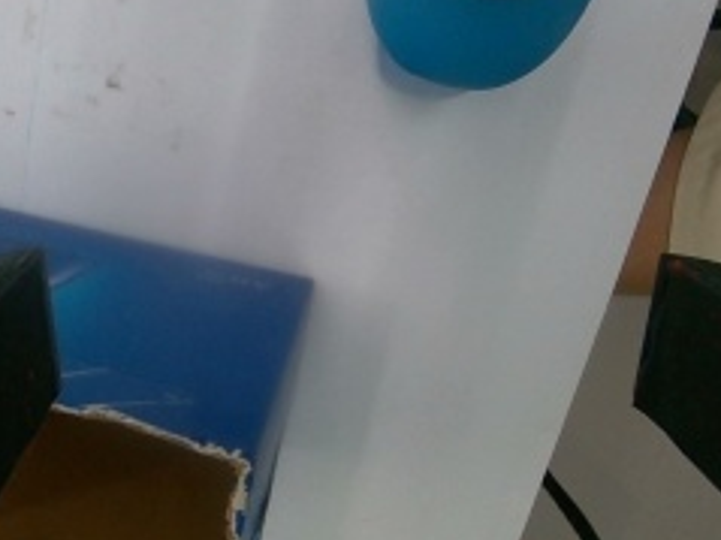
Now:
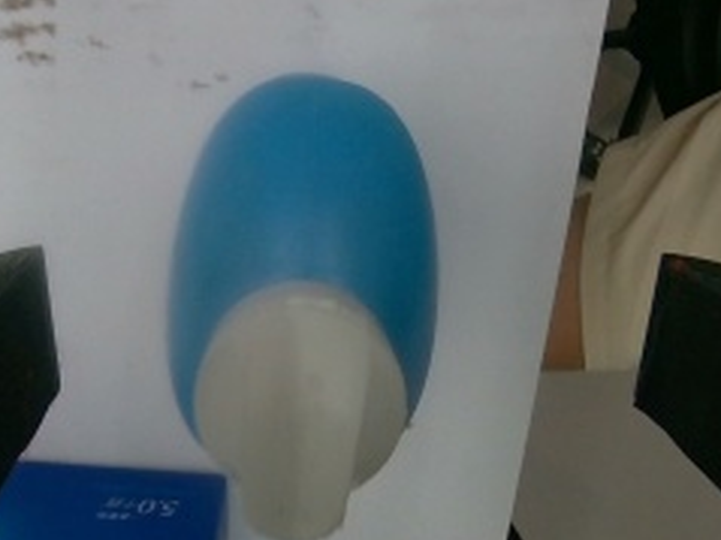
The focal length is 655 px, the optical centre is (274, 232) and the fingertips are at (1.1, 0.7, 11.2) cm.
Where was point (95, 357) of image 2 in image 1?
[214, 142]
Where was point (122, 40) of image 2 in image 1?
out of view
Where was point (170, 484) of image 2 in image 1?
[263, 274]
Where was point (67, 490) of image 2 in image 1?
[164, 260]
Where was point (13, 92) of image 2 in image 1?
out of view
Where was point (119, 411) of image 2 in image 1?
[226, 202]
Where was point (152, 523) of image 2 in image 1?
[243, 292]
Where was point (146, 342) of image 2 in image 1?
[260, 137]
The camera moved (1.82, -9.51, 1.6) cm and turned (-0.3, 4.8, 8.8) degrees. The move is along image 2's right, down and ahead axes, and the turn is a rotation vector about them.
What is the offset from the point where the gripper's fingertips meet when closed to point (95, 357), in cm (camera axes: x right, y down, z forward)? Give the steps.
In image 1: (214, 142)
Lens distortion: small
With the camera's turn undone = (214, 142) rotated by (0.3, -4.8, -8.8) degrees = (145, 152)
Shift in y = 152 - 357 = -205 px
Pixels from centre = 152 - 232 = -80 px
Depth = (focal length × move down - pixels from centre × move ahead) / shift = (655 × (-9.51) - (-80) × 1.6) / (-205) = (-6229.05 - (-128)) / (-205) = -6101.05 / (-205) = 29.8 cm
Right of the camera = (x - centre x) × depth / focal length = (95 - 274) × 29.8 / 655 = -8.1 cm
Down from the camera = (y - centre y) × depth / focal length = (357 - 232) × 29.8 / 655 = 5.7 cm
Offset = (right, down, depth) - fingertips = (-8.1, 5.7, 29.8) - (1.1, 0.7, 11.2) = (-9.2, 5.0, 18.6) cm
If I closed now, would that point be between the fingertips? no
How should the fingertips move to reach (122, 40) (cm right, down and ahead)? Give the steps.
In image 1: out of view, so can't triangulate
Estimated depth ≈ 27.8 cm
Right of the camera = (x - centre x) × depth / focal length = (122 - 274) × 27.8 / 655 = -6.5 cm
Down from the camera = (y - centre y) × depth / focal length = (40 - 232) × 27.8 / 655 = -8.1 cm
Offset = (right, down, depth) - fingertips = (-6.5, -8.1, 27.8) - (1.1, 0.7, 11.2) = (-7.6, -8.8, 16.6) cm
If I closed now, would that point be between the fingertips? no
